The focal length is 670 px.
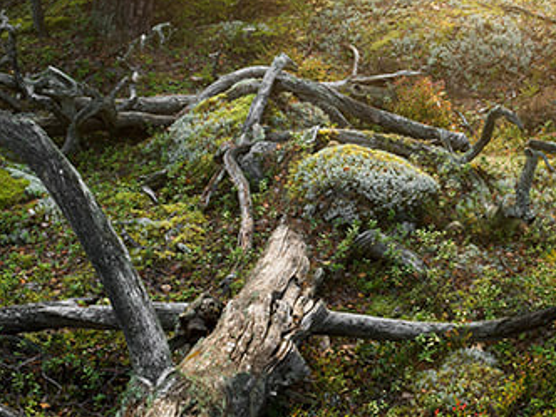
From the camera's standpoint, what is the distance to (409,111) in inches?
372

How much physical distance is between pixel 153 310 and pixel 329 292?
1.82 meters

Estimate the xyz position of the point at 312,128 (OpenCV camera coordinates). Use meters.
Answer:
(0.47, -1.00, 8.36)

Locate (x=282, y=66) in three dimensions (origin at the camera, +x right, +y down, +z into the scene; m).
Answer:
(0.10, -1.93, 9.14)

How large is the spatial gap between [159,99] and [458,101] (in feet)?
14.8

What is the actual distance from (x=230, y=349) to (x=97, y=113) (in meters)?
5.36

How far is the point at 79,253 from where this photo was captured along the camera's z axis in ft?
22.3

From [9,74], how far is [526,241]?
7255mm

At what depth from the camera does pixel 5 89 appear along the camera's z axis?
966 cm

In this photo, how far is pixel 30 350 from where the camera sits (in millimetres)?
5682

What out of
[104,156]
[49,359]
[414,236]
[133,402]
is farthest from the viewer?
[104,156]

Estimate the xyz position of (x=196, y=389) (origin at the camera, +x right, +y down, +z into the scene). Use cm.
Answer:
(-43, 106, 441)

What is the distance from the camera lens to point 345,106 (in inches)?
361

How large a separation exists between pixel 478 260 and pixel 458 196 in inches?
42.7

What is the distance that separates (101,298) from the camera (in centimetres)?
592

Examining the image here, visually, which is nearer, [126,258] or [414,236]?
[126,258]

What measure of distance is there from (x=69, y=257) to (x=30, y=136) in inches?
93.2

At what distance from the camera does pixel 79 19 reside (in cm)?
1310

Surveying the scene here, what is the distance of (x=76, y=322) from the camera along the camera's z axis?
5.58 m

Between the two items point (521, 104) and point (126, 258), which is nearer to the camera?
point (126, 258)

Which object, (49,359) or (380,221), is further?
(380,221)

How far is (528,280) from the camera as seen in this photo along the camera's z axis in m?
6.11

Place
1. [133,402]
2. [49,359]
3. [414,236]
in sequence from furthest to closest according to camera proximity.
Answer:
[414,236] → [49,359] → [133,402]
